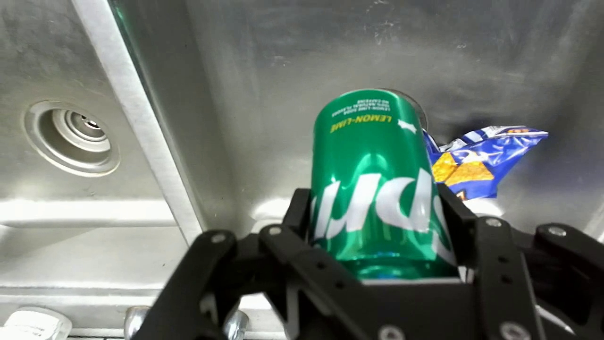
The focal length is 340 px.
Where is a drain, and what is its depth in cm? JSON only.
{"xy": [66, 132], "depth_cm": 45.7}
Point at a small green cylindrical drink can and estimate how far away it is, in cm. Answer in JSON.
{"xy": [378, 225], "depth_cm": 12.3}
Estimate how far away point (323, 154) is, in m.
0.158
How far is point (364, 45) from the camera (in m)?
0.336
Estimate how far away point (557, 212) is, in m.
0.352
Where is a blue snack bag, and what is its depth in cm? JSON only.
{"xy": [473, 162], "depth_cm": 33.7}
